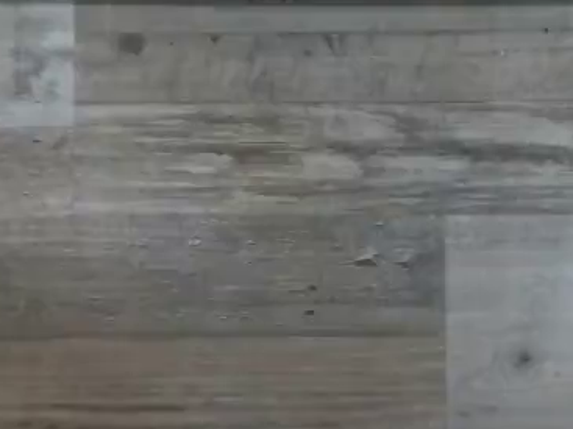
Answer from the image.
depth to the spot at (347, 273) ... 62.6 centimeters.
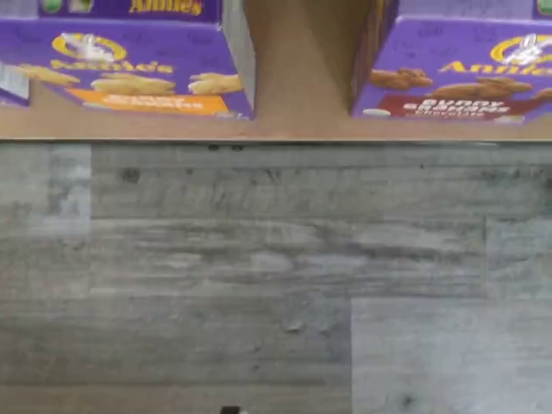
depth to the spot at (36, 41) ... 25.4 centimeters.
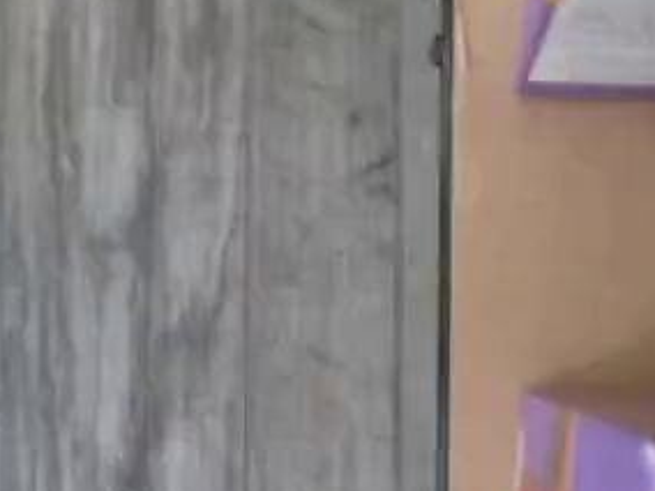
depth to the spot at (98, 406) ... 43.4 centimeters.
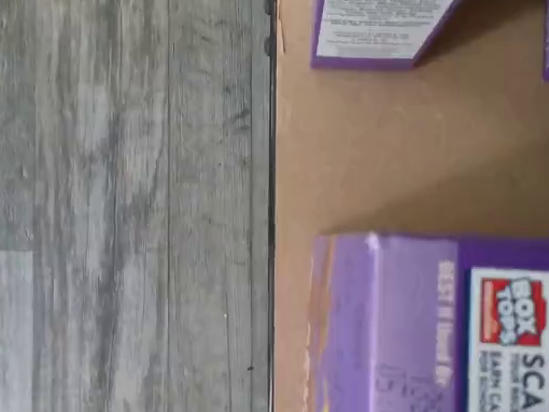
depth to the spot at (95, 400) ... 36.6 centimeters.
